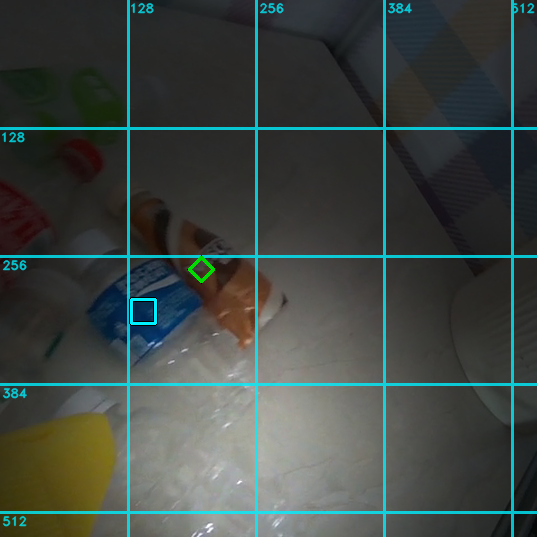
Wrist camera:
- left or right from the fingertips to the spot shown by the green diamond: left
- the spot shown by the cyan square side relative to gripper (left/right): left
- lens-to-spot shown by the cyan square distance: 27.3 cm
